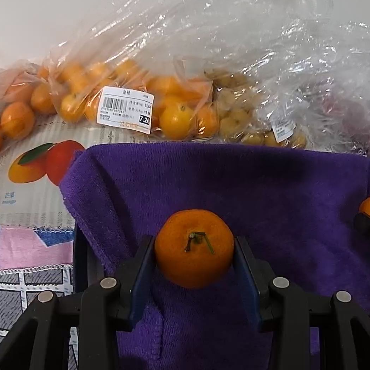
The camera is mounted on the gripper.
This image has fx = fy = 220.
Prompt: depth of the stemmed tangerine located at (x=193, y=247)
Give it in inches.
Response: 4 in.

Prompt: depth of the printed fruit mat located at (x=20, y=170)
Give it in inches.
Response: 6 in.

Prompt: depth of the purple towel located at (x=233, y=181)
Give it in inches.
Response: 7 in.

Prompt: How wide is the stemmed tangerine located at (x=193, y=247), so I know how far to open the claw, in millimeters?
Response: 38 mm.

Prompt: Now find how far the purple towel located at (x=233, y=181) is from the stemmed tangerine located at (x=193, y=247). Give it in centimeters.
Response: 10 cm.

